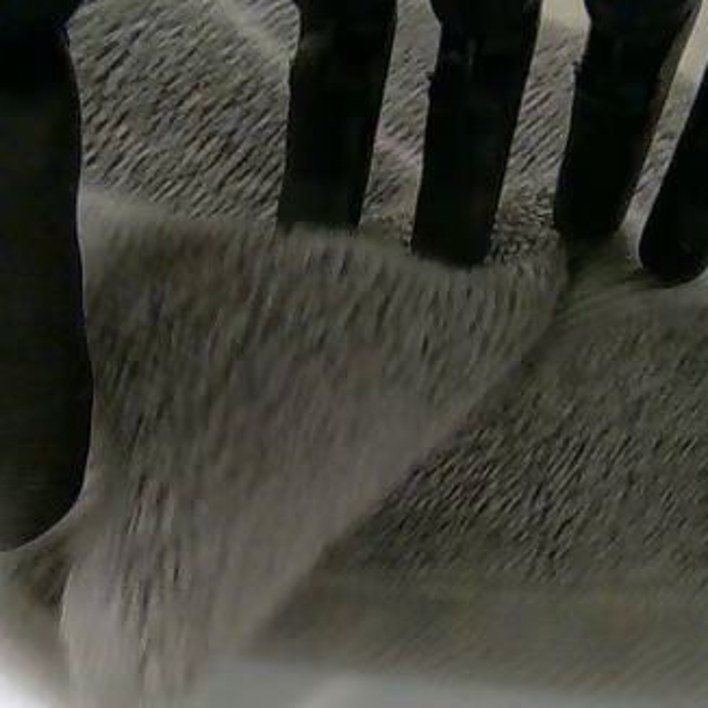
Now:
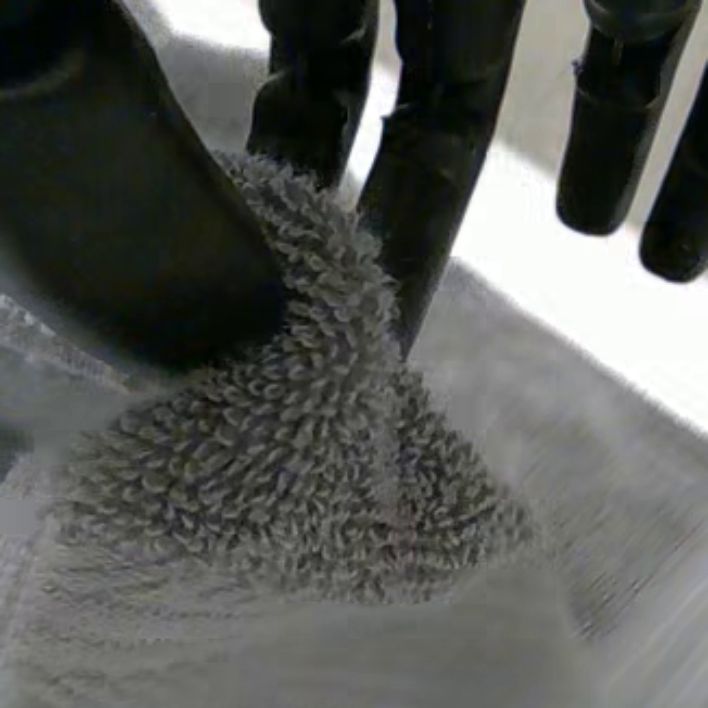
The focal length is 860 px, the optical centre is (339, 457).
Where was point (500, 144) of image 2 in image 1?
hidden
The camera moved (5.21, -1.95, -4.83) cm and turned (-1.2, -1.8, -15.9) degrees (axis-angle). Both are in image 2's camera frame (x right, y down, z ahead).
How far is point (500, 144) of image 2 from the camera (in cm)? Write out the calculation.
In image 1: hidden, so can't triangulate
Estimated depth ≈ 79.8 cm
